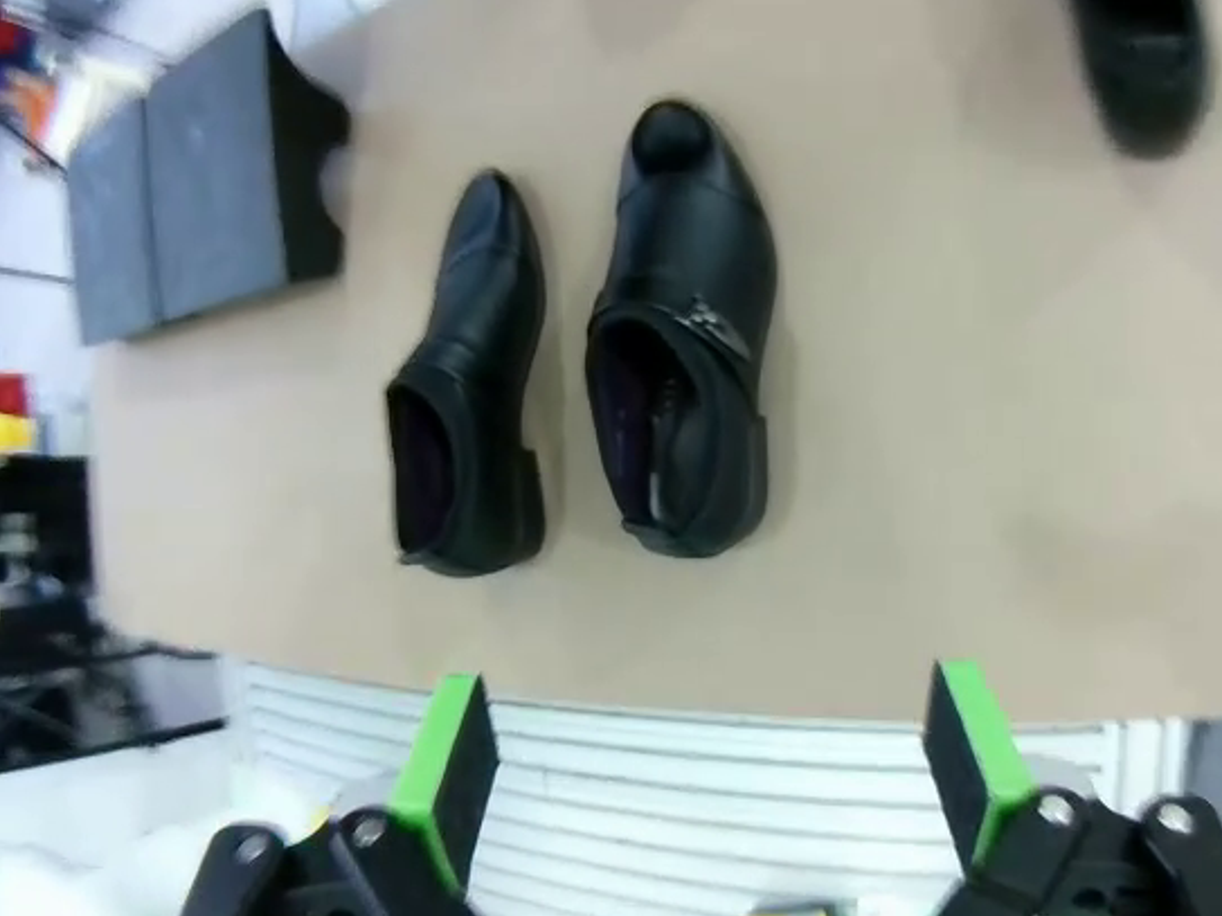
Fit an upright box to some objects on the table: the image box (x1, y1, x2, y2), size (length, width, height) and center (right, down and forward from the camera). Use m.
1. black leather shoe: [585, 101, 776, 556], [0.260, 0.081, 0.098], [0.040, -0.083, 0.439] m
2. black leather shoe: [387, 171, 545, 576], [0.259, 0.069, 0.097], [-0.089, -0.060, 0.515] m

